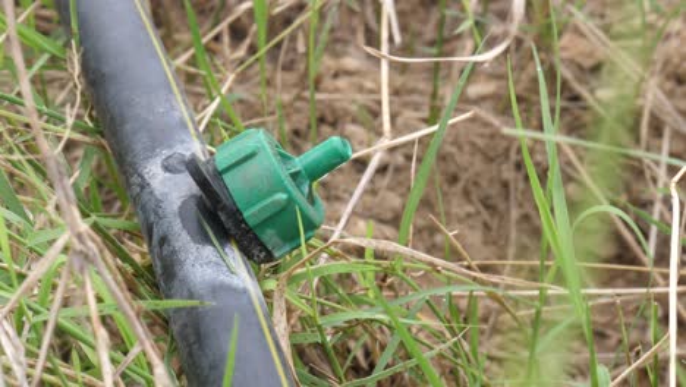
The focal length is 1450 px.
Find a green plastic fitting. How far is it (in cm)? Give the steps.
Position in the image: (267, 191)
Edges: (207, 200), (349, 159)
Apparent size = sqrt((349 - 207)^2 + (200 - 159)^2) = 148 px
Actual size ≈ 3.0 cm
Depth = focal length * actual size / apparent size = 1450 * 3.0 / 148 = 29.4 cm
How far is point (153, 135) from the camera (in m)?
0.32
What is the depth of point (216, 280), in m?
0.29
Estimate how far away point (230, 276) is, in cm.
29.6
